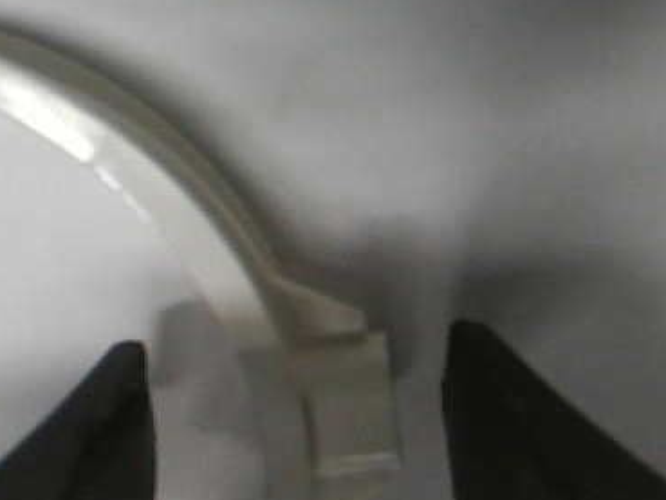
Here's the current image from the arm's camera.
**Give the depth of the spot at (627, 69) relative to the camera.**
About 12 centimetres.

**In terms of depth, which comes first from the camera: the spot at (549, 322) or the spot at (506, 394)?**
The spot at (506, 394).

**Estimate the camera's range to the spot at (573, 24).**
About 12 centimetres.

